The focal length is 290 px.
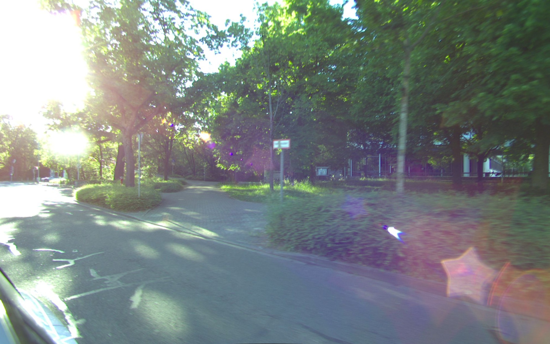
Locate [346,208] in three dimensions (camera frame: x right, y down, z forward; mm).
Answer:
(1391, 673, 5247)

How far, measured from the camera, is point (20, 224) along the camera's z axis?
27.7 feet

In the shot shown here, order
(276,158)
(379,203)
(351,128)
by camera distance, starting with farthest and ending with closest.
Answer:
(351,128) > (276,158) > (379,203)

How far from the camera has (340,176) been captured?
35374mm

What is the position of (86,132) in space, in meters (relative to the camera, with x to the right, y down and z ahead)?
(-20.55, -4.13, 31.81)

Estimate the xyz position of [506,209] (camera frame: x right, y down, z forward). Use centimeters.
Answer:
(327, 52, 396)

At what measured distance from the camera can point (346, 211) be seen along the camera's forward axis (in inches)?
205

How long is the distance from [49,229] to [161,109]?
11976mm

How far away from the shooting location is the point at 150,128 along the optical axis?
81.4ft

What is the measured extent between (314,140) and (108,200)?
12.0 metres

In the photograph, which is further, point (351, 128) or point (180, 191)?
point (351, 128)

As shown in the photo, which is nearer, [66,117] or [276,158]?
[276,158]

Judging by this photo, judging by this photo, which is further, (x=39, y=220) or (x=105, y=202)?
(x=105, y=202)

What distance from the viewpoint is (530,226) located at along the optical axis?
12.1 feet

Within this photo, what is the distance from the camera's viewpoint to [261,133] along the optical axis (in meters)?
19.4

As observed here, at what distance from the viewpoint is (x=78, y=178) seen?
159 feet

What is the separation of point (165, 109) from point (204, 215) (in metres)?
10.9

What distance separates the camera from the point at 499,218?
12.7 feet

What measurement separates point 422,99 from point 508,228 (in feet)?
25.0

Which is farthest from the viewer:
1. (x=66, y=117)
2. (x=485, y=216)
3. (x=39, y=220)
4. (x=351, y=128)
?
(x=66, y=117)

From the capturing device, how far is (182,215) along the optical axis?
10212 mm

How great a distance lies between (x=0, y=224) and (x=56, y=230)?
2223 millimetres

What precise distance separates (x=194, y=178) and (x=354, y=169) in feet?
91.7
